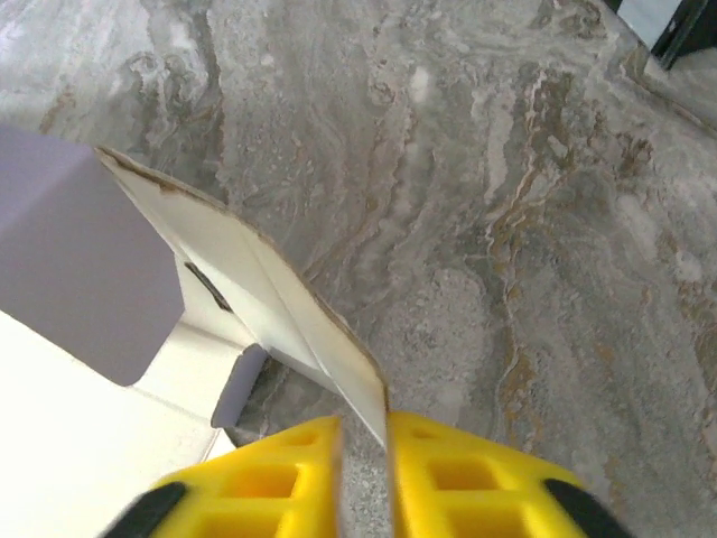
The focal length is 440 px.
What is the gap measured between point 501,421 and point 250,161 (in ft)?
0.677

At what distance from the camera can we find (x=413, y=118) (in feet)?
0.908

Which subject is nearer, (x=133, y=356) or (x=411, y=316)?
(x=133, y=356)

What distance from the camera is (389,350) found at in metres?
0.214

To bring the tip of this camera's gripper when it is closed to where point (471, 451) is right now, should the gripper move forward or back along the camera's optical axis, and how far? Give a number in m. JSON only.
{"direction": "back", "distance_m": 0.021}

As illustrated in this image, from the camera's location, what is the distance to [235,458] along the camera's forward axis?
0.236 ft

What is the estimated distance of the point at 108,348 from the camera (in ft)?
0.413

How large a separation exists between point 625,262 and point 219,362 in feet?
0.694

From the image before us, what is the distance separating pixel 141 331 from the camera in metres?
0.135

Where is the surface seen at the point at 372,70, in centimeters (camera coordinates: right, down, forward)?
(0.9, -13.7, 30.0)

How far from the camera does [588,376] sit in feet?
0.652

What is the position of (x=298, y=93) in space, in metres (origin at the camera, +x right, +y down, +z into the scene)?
(-0.042, -0.120, 0.297)

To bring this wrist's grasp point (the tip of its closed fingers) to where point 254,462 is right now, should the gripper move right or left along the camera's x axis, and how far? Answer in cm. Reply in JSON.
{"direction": "left", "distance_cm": 1.8}

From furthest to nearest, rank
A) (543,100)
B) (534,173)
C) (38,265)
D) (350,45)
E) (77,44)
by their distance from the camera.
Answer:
1. (77,44)
2. (350,45)
3. (543,100)
4. (534,173)
5. (38,265)

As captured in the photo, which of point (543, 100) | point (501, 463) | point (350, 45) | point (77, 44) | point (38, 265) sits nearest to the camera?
point (501, 463)

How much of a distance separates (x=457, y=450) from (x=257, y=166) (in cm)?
23.6

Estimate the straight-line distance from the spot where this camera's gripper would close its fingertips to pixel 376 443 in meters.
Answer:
0.112

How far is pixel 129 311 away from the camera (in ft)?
0.421

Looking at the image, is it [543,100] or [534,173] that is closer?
[534,173]

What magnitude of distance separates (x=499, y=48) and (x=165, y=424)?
30.6 centimetres

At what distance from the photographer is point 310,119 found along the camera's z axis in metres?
0.286

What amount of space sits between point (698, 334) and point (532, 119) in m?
0.148

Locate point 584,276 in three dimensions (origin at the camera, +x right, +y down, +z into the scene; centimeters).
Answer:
(11.3, 0.3, 21.9)

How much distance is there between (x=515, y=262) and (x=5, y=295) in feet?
0.678

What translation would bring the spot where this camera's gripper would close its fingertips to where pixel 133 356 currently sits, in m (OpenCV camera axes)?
(-0.071, -0.008, 0.042)

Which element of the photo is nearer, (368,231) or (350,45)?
(368,231)

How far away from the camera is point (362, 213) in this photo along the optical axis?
25.0 centimetres
